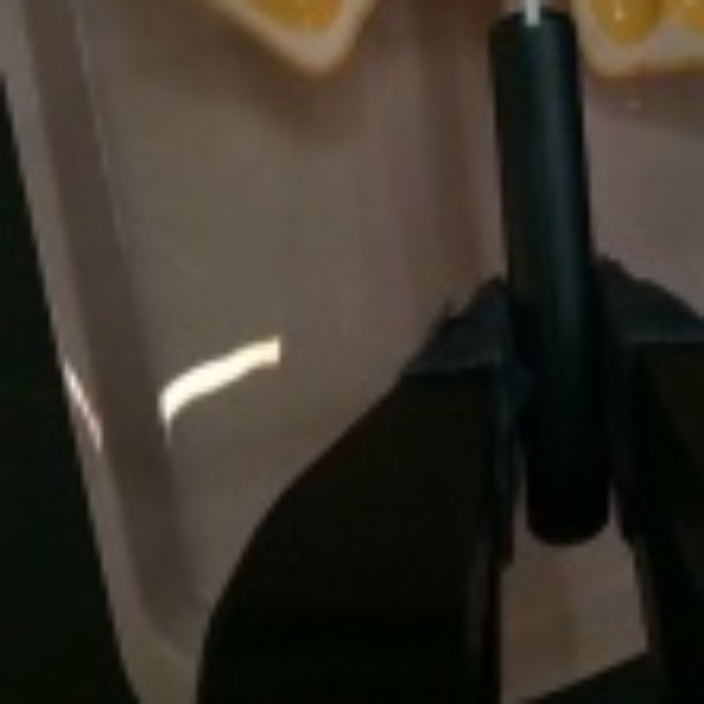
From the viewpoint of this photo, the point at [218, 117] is 0.199 m away.
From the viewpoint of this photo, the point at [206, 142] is 0.199 m away.
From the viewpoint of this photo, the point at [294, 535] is 0.088 m away.
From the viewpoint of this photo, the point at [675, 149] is 0.183 m away.
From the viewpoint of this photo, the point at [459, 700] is 0.074 m away.
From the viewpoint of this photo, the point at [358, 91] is 0.193 m away.
